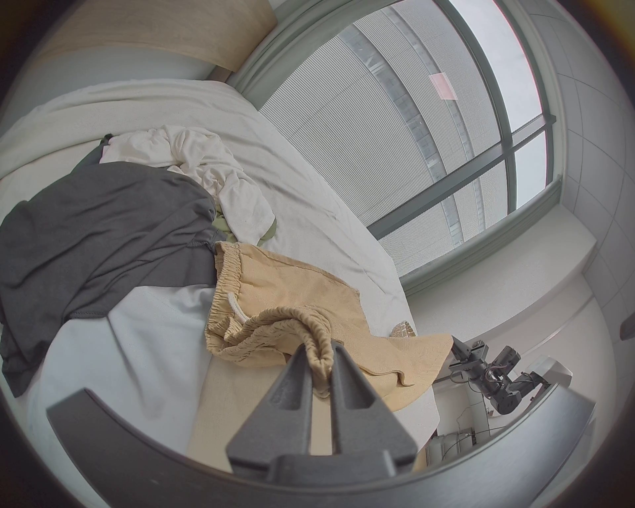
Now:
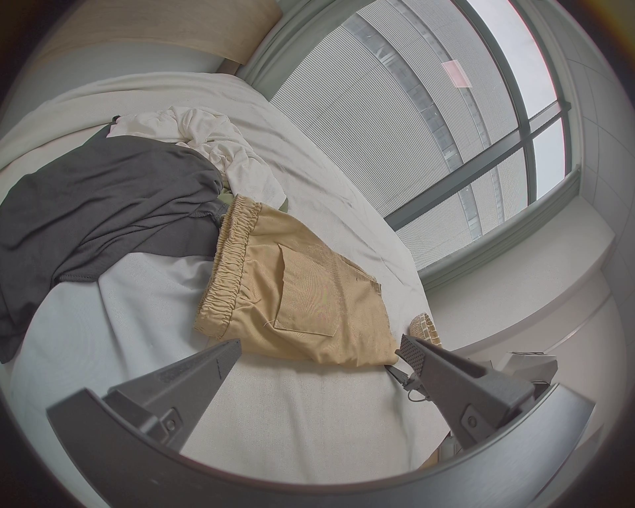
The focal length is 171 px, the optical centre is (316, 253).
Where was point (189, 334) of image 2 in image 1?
[195, 356]
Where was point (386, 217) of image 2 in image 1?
[370, 226]
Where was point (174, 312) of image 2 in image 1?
[180, 339]
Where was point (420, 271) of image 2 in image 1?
[402, 277]
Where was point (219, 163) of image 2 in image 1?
[211, 187]
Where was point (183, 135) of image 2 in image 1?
[175, 158]
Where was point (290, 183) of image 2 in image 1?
[278, 200]
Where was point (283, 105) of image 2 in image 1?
[271, 115]
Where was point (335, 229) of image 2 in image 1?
[320, 245]
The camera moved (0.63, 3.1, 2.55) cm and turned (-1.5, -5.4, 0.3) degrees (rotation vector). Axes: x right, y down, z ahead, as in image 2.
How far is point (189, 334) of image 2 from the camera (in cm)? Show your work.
In image 1: (195, 356)
Lens distortion: too large to triangulate
Estimated depth ~ 13.5 cm
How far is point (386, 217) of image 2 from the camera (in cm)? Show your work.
In image 1: (370, 226)
Lens distortion: small
With the camera's turn undone = (370, 226) rotated by (1.5, 5.4, -0.3) degrees = (388, 220)
Disparity in y = 220 - 217 = 3 px, too small to triangulate
Estimated depth ~ 148.2 cm
